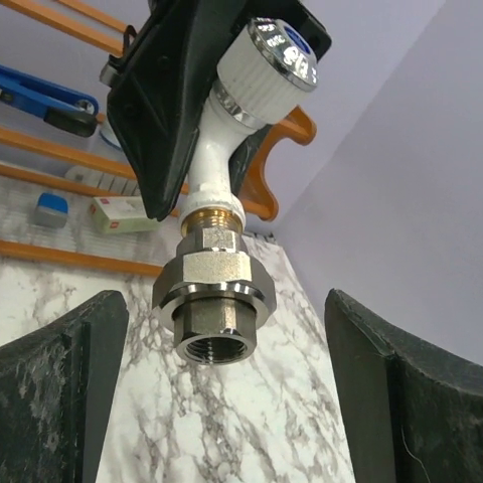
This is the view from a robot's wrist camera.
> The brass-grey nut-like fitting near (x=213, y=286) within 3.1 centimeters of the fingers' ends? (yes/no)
yes
